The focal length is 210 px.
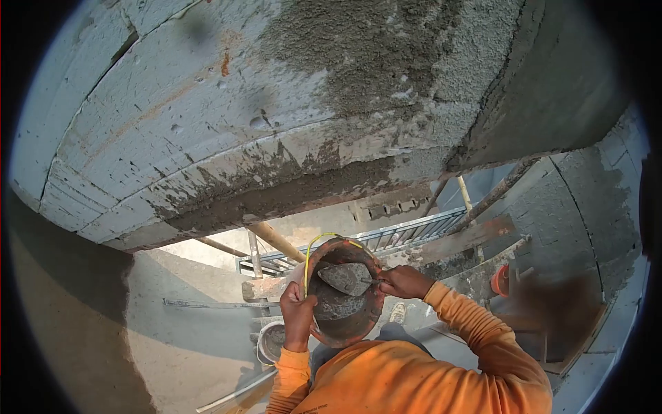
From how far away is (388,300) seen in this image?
1.367 metres

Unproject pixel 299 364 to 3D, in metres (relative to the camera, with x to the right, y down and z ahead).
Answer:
(-0.069, 0.317, 0.342)

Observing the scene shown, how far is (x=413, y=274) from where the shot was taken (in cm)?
47.5

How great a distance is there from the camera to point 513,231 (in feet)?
4.920

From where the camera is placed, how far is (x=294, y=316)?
383mm

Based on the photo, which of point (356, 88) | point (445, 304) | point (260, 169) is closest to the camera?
point (356, 88)

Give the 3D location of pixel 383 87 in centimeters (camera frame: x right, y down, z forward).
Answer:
(6.1, -14.7, 22.4)

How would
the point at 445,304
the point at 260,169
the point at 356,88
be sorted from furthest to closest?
the point at 445,304
the point at 260,169
the point at 356,88

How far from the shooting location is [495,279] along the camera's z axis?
120.4 cm

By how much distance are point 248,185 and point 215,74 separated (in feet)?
0.725

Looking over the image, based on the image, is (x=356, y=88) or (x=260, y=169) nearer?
(x=356, y=88)

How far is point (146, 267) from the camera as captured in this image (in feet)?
2.211

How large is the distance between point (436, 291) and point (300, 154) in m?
0.415

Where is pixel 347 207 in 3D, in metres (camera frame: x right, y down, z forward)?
(0.499, -0.041, 7.673)

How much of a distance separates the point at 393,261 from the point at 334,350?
1.134 metres

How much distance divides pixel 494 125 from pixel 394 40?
27.4 cm

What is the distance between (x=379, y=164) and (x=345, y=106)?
170 mm

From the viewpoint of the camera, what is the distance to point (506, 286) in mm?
1153

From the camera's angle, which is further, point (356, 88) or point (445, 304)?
point (445, 304)

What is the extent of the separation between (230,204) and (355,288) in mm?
393

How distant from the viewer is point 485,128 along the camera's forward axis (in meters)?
0.300

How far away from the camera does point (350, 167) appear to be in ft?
1.246
